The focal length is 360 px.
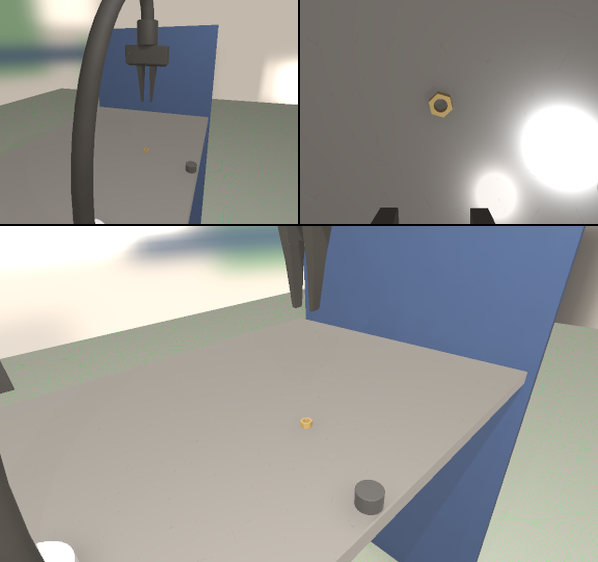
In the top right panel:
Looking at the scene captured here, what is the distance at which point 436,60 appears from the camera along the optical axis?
31.5cm

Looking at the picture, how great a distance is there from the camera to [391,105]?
1.069ft

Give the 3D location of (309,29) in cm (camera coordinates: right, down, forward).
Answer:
(-12.2, -7.2, 30.9)

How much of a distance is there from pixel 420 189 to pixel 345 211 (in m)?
0.079

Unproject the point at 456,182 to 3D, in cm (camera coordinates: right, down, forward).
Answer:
(0.7, 6.7, 34.5)

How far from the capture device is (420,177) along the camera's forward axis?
0.344m

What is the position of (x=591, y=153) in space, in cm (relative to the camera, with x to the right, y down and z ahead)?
(13.2, 3.8, 33.5)

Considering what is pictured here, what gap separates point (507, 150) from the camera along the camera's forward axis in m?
0.336

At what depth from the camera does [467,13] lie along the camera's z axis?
304 millimetres

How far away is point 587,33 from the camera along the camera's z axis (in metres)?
0.307

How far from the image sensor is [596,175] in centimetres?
34.1

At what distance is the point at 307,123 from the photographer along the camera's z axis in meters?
0.331

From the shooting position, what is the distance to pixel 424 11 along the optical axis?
304 millimetres
